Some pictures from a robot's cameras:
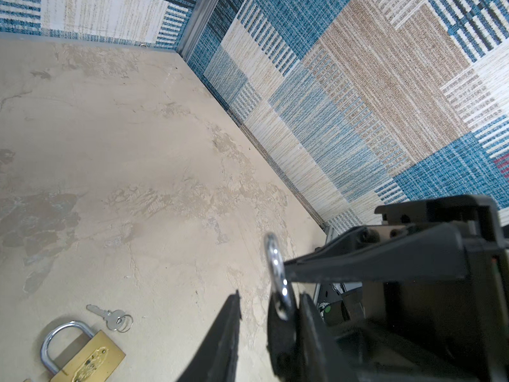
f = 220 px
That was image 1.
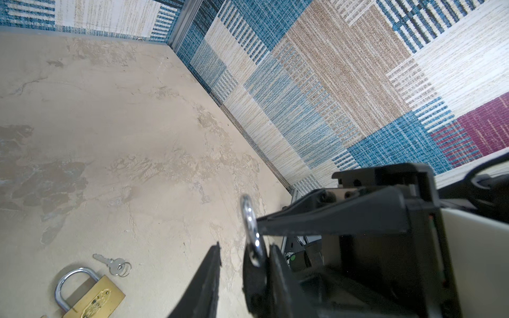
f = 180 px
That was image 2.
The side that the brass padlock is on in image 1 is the left.
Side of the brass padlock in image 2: left.
